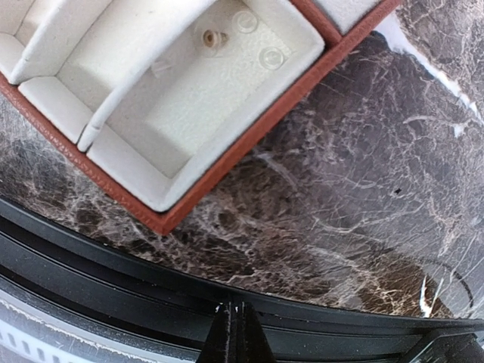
If a background remover erased everything farther away than the nearer of the black rail at [147, 274] and the small stud at [212, 36], would the black rail at [147, 274] survive?
=> no
To push the black rail at [147, 274] aside, should the gripper travel along the left or right part of the frame?
=> left
A rangefinder aimed at the black rail at [147, 274] accidentally measured the small stud at [212, 36] instead. Is the resulting reading for the black rail at [147, 274] too low or too high?
=> too low
